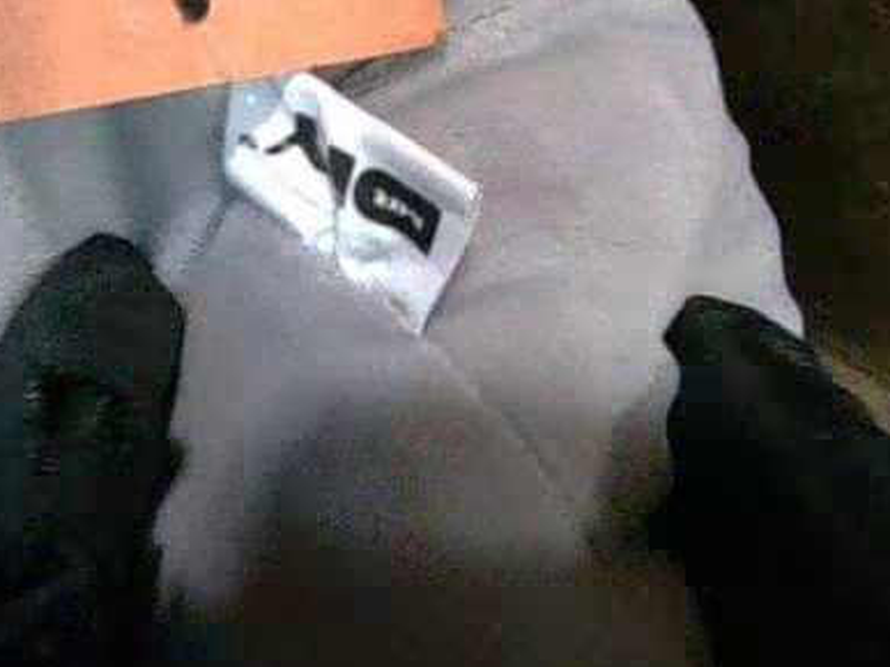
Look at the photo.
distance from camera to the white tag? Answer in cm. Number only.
10.3
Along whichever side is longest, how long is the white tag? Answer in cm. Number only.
3.0
